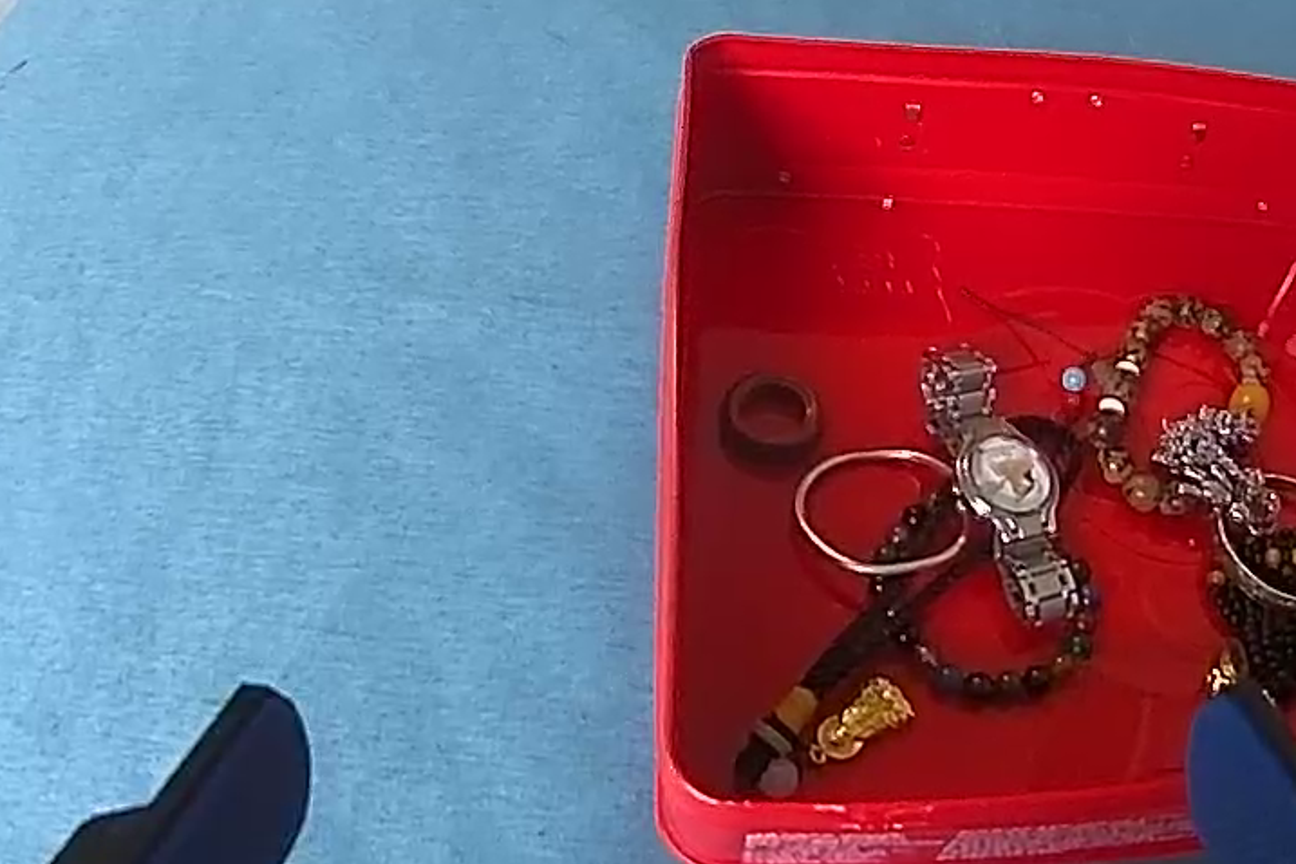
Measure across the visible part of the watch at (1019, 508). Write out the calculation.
Real size ≈ 8.2 cm
Edge pixels: (941, 349), (1071, 615)
Size in the image = √((1071 - 941)² + (615 - 349)²) = 296 px
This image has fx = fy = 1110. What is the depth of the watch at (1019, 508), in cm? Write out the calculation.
Distance = focal length · real size / size in the image = 1110 · 8.2 / 296 = 30.8 cm
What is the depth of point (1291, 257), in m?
0.378
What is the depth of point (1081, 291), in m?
0.362
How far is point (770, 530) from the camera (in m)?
0.303
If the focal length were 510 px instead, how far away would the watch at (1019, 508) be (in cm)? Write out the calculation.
Distance = focal length · real size / size in the image = 510 · 8.2 / 296 = 14.1 cm
